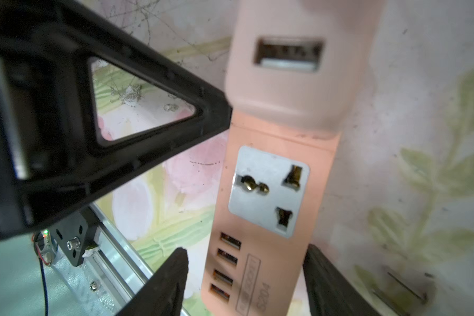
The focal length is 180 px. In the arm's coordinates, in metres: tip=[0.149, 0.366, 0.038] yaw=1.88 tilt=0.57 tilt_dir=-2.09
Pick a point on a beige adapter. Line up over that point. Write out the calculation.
Beige adapter: pixel (283, 182)
Where the gripper would land: (244, 255)
Error right in the image ≈ 0.020 m
Error up in the image ≈ 0.040 m
Image right, in the arm's axes = (cos(yaw), sin(yaw)) = (cos(1.88), sin(1.88)) = (-0.304, 0.953)
Image up, in the arm's axes = (-sin(yaw), cos(yaw)) = (-0.953, -0.304)
Move = error right × image right + error up × image up = 0.020 × (-0.304, 0.953) + 0.040 × (-0.953, -0.304) = (-0.044, 0.007) m
Target = tip + move = (0.149, 0.366) + (-0.044, 0.007) = (0.105, 0.373) m
Length of the move = √((-0.044)² + 0.007²) = 0.045 m
Lined up before moving (within 0.02 m)? 0.045 ≥ 0.02, so no
